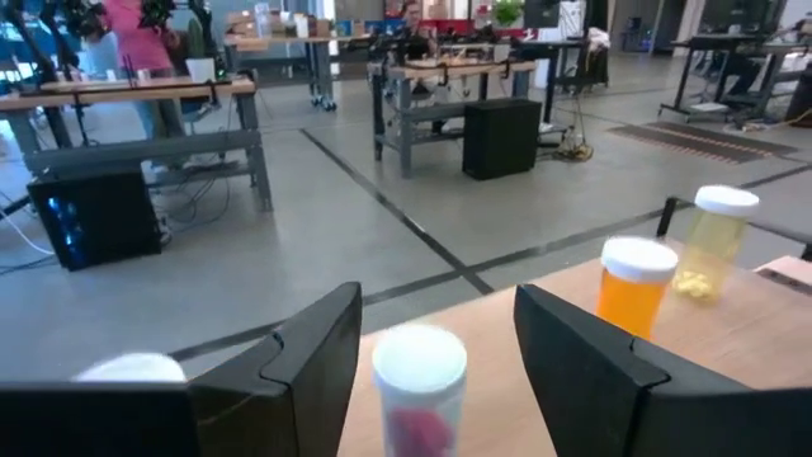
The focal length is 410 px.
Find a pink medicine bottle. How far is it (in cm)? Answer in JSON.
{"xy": [419, 387], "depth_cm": 10.3}
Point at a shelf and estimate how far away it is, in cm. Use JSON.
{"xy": [730, 343], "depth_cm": 19.7}
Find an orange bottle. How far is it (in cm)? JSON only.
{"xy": [633, 287], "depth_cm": 15.5}
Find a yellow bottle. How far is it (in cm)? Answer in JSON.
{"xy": [714, 241], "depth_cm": 21.9}
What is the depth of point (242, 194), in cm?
303.2
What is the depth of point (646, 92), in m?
5.480
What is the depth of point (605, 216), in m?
2.572
